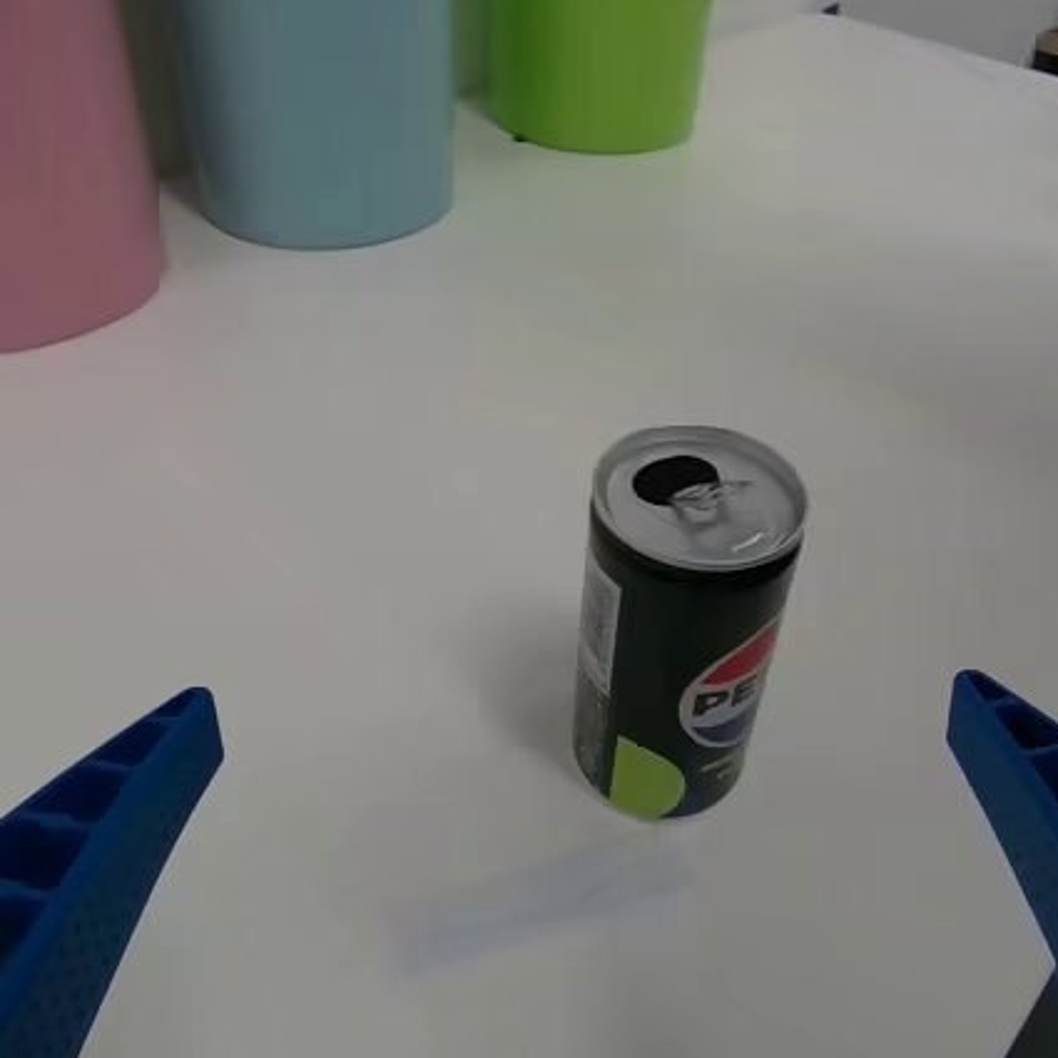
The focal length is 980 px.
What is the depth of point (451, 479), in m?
0.395
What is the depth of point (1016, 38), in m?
1.429
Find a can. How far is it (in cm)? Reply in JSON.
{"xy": [690, 653], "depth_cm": 23.4}
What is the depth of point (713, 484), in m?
0.243
